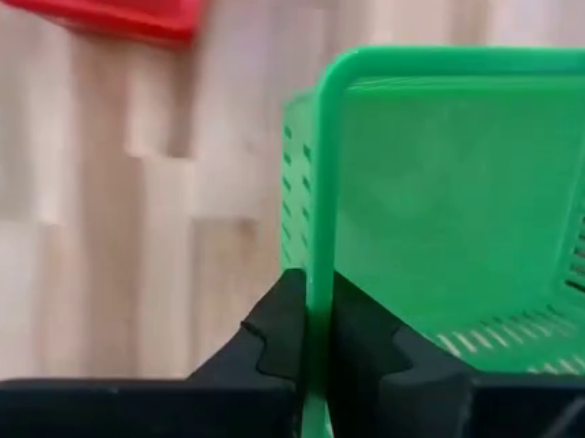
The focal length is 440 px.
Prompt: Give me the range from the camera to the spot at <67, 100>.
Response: The spot at <67, 100> has a depth from the camera of 29.7 cm.

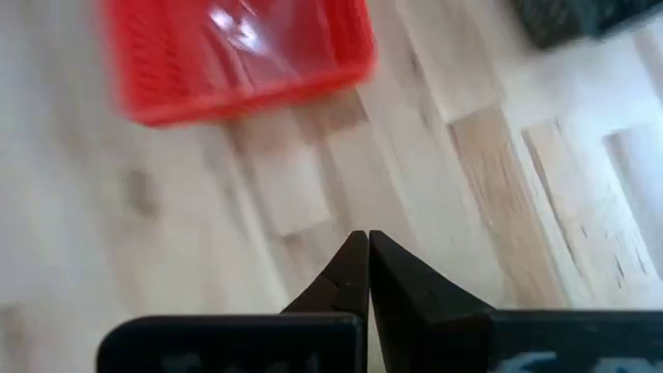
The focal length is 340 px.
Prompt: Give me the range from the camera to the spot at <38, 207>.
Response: The spot at <38, 207> has a depth from the camera of 21.4 cm.

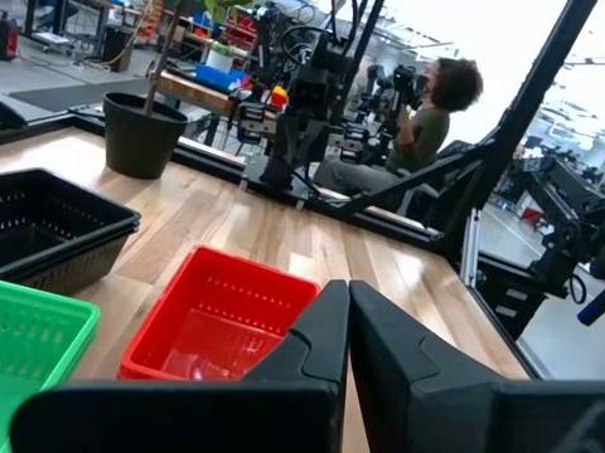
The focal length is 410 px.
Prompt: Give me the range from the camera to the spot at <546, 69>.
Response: The spot at <546, 69> has a depth from the camera of 67.5 cm.

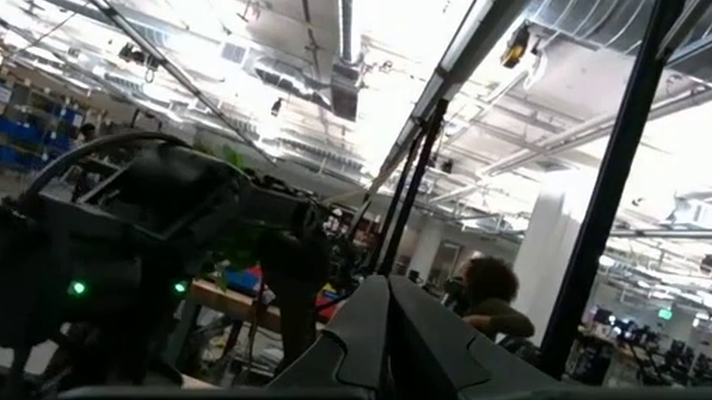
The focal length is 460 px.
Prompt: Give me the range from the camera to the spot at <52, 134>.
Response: The spot at <52, 134> has a depth from the camera of 517.4 cm.

